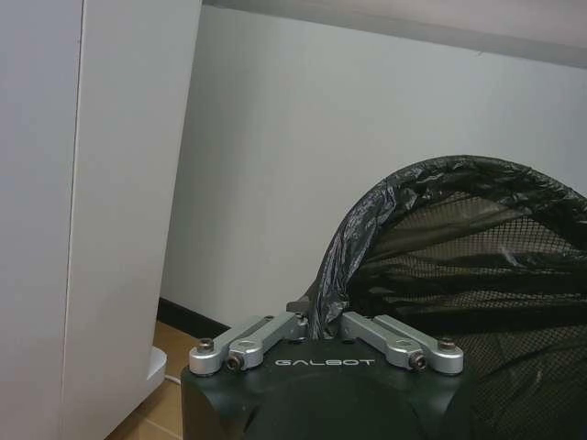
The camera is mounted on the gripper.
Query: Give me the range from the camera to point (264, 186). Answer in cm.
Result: 71.5
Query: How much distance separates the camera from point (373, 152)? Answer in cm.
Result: 63.3
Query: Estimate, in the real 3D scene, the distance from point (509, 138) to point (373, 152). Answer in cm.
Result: 21.1
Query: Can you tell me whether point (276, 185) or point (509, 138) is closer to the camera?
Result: point (509, 138)
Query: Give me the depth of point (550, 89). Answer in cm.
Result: 53.1
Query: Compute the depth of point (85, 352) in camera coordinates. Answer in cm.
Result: 41.0
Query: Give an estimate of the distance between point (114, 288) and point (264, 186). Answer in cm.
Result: 36.1
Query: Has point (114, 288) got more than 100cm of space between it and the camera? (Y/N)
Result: N.
